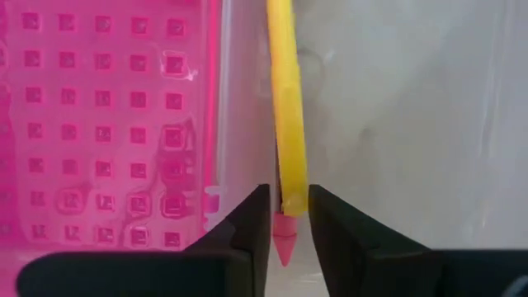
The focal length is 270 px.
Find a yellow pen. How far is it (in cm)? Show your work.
Pixel: (289, 123)
Opposite edges: (275, 132), (303, 132)
Size in the image = 303 - 275 = 28 px
Actual size ≈ 1.1 cm
Depth = focal length * actual size / size in the image = 270 * 1.1 / 28 = 10.6 cm
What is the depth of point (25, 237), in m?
0.128
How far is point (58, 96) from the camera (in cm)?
12.5
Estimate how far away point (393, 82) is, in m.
0.123
